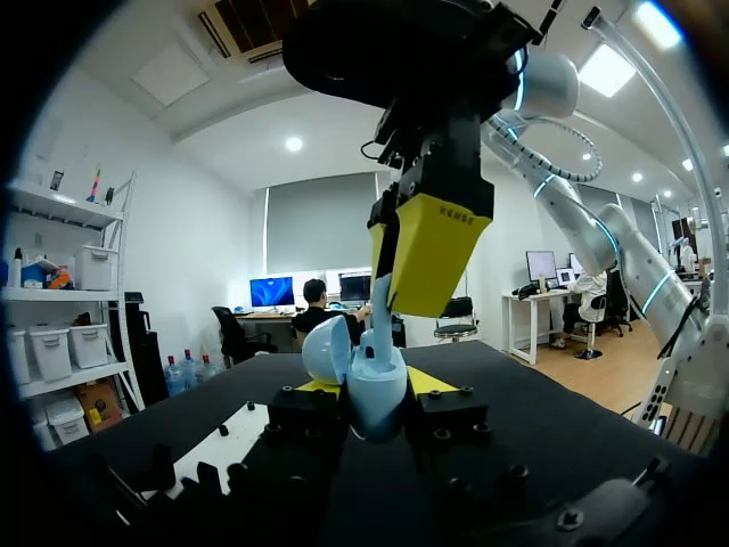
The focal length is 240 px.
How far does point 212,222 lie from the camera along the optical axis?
2.253m

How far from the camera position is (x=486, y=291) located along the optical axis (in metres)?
2.716

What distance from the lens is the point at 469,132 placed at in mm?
67

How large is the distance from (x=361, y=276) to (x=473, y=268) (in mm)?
1417

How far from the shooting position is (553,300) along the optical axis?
249.6cm

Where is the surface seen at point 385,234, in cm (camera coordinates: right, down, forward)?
(0.4, -1.8, 9.7)

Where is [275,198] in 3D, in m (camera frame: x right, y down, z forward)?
(-1.432, -1.129, 3.068)

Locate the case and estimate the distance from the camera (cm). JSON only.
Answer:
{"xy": [376, 393], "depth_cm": 8.7}

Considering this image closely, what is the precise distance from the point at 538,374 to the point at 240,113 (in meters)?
2.385

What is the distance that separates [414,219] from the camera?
0.067m

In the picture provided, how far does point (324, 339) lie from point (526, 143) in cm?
305.5

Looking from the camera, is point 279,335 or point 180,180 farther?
point 279,335

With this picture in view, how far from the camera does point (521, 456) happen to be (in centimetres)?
15.1

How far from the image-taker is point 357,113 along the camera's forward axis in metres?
1.782

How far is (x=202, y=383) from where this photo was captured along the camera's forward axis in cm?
37.2

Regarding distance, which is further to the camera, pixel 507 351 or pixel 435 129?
pixel 507 351

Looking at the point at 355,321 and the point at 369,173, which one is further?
the point at 369,173

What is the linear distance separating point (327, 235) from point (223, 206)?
4.662 ft
